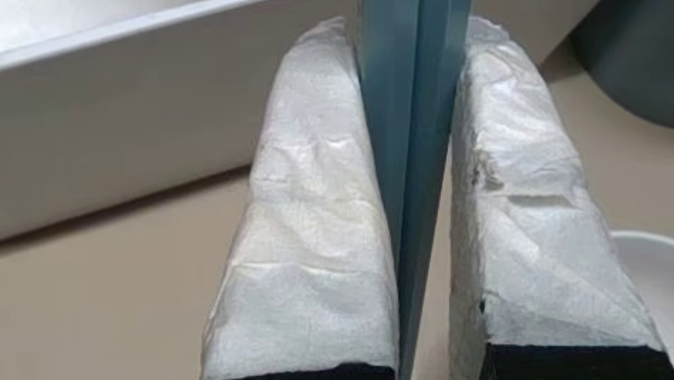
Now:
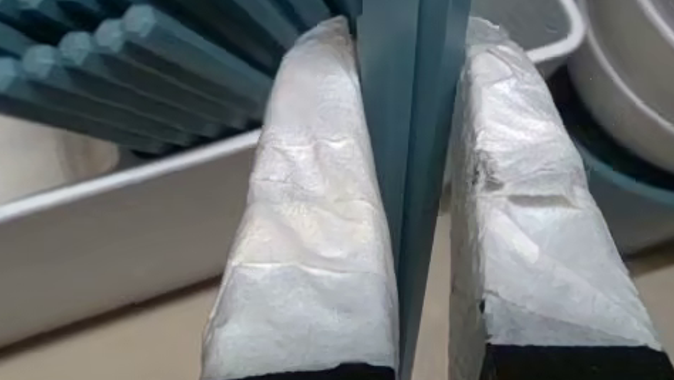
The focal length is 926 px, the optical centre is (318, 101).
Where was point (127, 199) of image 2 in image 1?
[303, 9]
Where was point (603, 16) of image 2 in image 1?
out of view
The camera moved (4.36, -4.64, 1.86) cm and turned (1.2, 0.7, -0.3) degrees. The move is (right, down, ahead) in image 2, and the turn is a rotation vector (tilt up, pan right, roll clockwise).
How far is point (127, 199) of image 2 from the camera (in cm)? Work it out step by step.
In image 1: (303, 9)
Lens distortion: small
Corrected for the turn = (303, 9) rotated by (-1.2, -0.7, 0.3) degrees = (292, 28)
Parallax in y = 28 − 199 = -171 px
Pixels from centre = 28 − 101 = -73 px
Depth = (focal length × move down − pixels from centre × move ahead) ÷ parallax = (926 × (-4.64) − (-73) × 1.86) ÷ (-171) = (-4296.64 − (-135.78)) ÷ (-171) = -4160.86 ÷ (-171) = 24.3 cm
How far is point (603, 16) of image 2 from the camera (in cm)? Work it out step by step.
In image 1: out of view, so can't triangulate
Depth ≈ 29.5 cm
